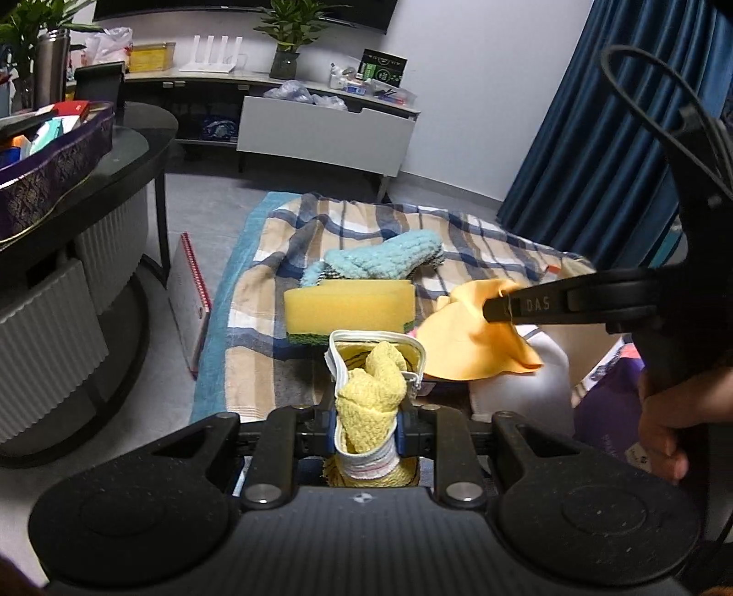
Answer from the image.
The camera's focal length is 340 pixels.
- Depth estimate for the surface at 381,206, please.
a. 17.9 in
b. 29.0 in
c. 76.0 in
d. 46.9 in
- a
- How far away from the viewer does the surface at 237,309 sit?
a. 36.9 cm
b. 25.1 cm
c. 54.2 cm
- b
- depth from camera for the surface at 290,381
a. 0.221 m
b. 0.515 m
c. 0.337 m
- a
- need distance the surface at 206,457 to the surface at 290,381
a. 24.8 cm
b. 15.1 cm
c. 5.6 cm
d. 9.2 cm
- b
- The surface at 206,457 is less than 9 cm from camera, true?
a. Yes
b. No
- a
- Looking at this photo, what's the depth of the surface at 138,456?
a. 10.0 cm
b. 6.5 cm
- b
